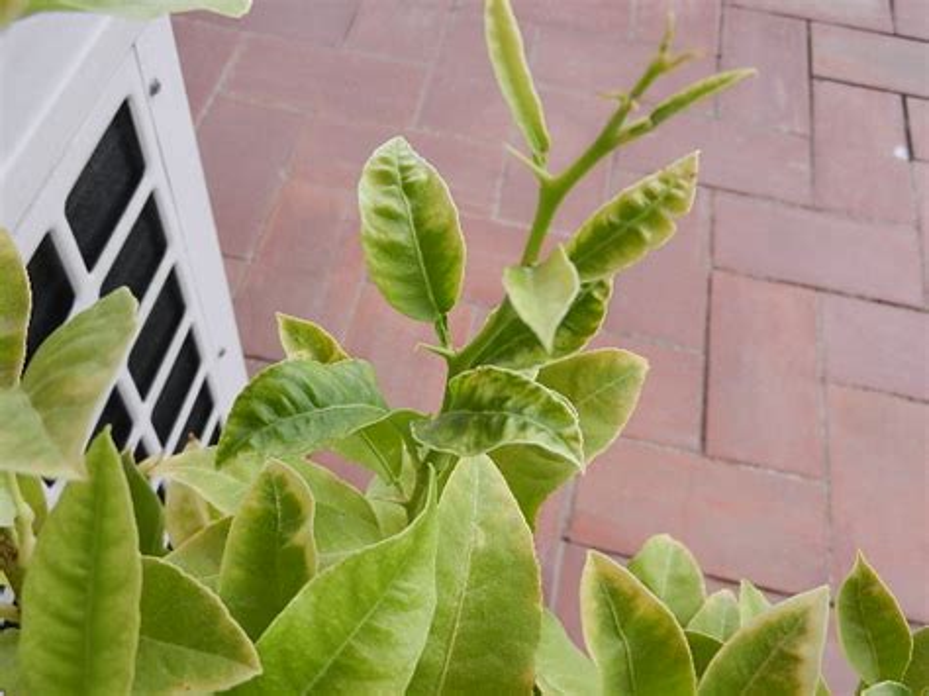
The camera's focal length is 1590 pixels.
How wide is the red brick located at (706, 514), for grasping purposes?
~83 millimetres.

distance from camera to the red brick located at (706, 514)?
~1305 millimetres.

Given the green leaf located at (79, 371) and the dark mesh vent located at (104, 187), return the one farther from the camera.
The dark mesh vent.

